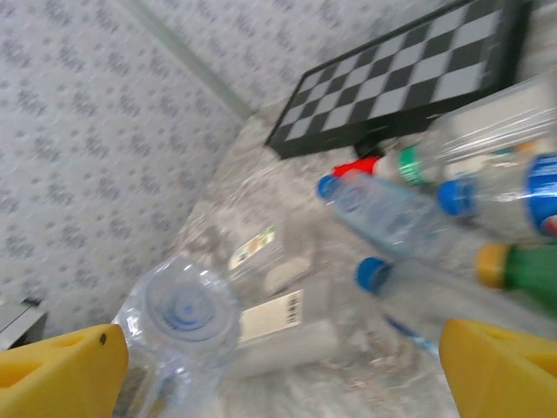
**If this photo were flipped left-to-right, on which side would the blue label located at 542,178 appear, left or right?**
Left

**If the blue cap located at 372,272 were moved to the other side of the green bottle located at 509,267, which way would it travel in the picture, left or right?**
Right

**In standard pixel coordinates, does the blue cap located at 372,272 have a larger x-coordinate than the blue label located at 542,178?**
No

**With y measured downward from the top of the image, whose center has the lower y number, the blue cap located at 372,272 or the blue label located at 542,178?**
The blue label

